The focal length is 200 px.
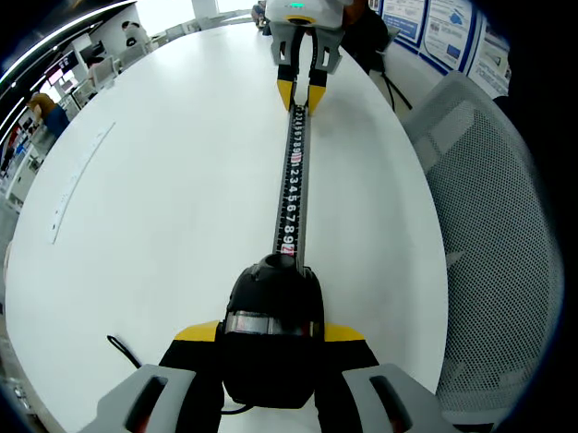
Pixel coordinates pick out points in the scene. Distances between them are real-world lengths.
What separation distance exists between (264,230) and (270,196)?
0.114 feet

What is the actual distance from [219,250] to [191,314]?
2.38 inches

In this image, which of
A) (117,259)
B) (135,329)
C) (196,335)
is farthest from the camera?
(117,259)

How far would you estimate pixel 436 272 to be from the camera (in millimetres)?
153

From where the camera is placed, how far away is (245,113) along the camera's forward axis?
9.65 inches

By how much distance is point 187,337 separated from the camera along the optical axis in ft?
0.247

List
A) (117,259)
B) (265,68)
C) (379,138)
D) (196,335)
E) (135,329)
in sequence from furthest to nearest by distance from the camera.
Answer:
1. (265,68)
2. (379,138)
3. (117,259)
4. (135,329)
5. (196,335)

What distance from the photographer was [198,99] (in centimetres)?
27.3

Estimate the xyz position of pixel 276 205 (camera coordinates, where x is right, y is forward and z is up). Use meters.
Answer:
(-0.011, 0.179, 0.010)

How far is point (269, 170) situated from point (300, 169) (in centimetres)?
3.2

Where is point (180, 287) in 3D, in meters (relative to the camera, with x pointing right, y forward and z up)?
(-0.092, 0.141, -0.060)

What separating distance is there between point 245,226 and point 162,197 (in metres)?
0.103

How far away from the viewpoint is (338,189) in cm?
18.9

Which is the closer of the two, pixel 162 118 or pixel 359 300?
pixel 359 300

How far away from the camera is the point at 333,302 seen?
0.142m

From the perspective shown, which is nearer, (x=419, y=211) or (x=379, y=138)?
(x=419, y=211)

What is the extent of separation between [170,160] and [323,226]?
197mm

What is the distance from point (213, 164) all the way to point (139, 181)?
0.104 metres

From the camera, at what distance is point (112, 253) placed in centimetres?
14.9

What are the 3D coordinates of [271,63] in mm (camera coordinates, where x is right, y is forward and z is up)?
(-33, 352, 357)

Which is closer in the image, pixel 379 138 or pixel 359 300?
pixel 359 300

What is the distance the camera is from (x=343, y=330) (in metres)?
0.089

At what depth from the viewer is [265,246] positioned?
16.1 centimetres
